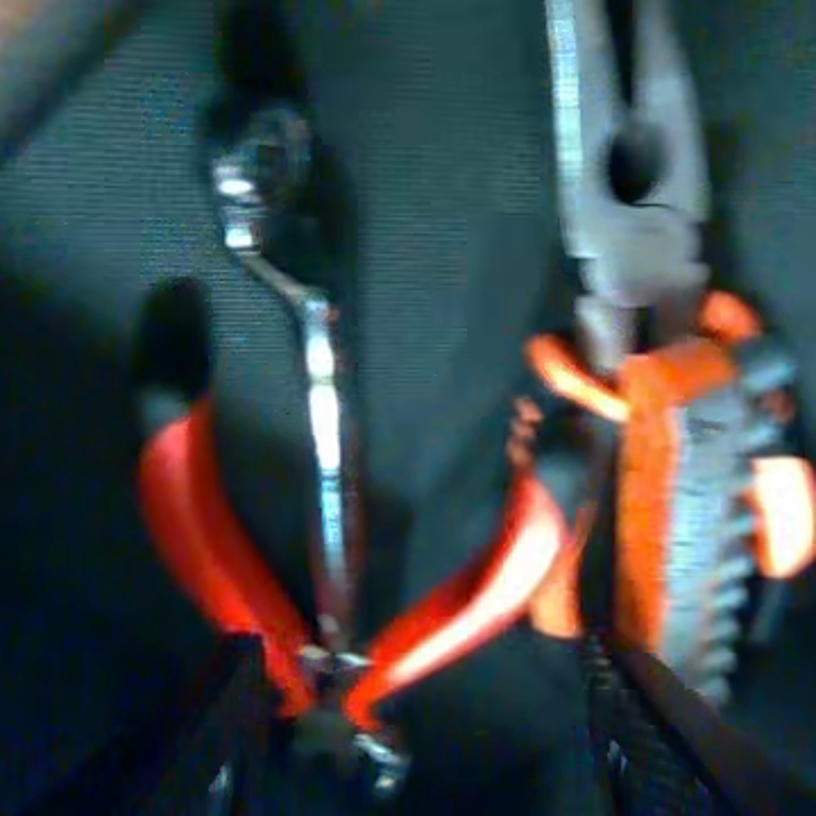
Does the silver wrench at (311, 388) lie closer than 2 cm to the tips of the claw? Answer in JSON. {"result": false}
